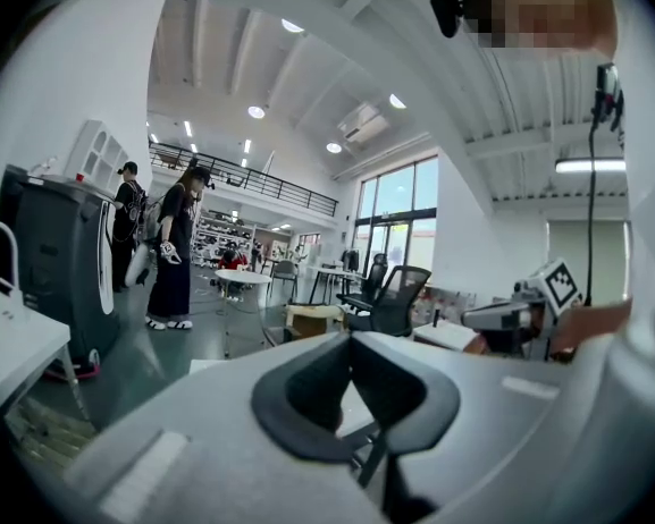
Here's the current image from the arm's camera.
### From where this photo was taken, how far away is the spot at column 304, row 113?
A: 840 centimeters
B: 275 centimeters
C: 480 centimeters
C

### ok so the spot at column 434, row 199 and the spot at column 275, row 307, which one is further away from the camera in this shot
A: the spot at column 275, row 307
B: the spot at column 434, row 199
B

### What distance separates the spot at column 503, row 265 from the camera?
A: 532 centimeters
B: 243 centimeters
B

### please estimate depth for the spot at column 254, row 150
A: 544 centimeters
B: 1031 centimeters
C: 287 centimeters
A

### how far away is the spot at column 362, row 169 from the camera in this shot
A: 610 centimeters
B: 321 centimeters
A

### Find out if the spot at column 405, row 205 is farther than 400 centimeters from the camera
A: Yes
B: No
A

